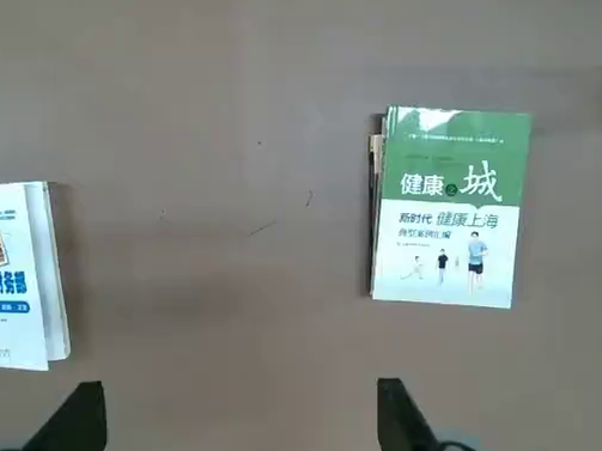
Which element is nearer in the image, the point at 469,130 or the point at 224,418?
the point at 469,130

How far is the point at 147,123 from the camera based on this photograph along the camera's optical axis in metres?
0.588

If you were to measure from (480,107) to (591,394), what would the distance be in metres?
0.424

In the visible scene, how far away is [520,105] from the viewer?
610mm

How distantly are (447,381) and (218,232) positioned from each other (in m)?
0.373

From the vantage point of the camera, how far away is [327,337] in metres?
0.635

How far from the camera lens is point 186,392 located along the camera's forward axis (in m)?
0.634

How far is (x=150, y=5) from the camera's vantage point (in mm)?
570

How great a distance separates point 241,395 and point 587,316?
482 millimetres

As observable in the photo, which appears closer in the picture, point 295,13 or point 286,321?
point 295,13

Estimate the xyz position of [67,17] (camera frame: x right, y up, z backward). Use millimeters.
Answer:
(-298, 266, -566)

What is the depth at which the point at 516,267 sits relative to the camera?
2.088 ft

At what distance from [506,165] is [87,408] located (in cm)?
56.3

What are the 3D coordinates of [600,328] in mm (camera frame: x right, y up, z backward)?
(404, -139, -653)

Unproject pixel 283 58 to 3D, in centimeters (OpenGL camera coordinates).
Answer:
(-2.3, 21.4, -58.7)

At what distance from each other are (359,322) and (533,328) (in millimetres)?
236

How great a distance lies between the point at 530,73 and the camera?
1.988ft

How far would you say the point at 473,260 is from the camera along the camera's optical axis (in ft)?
1.941

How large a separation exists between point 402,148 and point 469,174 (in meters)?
0.087

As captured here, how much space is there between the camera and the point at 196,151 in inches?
23.44

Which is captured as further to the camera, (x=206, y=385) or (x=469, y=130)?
(x=206, y=385)
